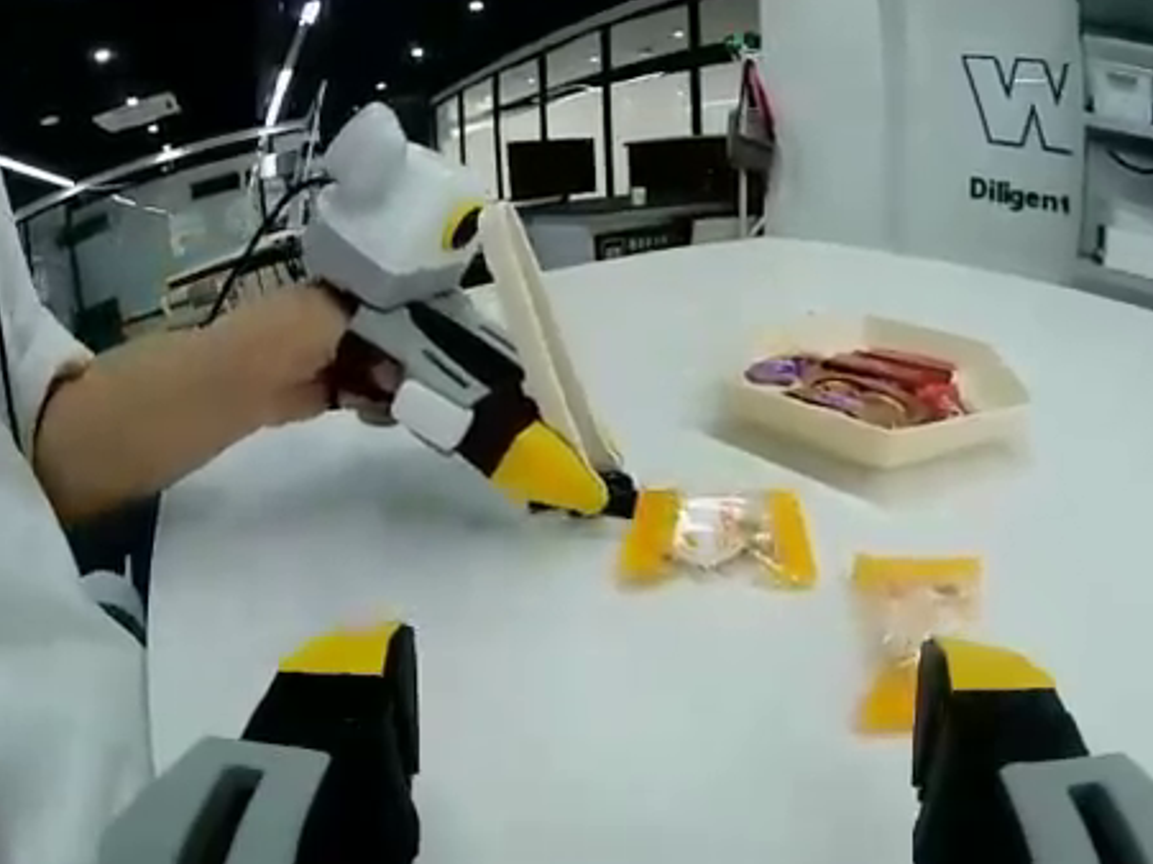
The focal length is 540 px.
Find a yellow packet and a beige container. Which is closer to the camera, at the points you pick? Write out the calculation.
Yellow packet: pixel (686, 535), depth ≈ 20.0 cm
Beige container: pixel (980, 359), depth ≈ 33.8 cm
Compare the depths: 20.0 < 33.8
Closer: yellow packet
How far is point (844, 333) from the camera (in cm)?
41.6
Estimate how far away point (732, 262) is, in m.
0.892
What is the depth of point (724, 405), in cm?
34.7
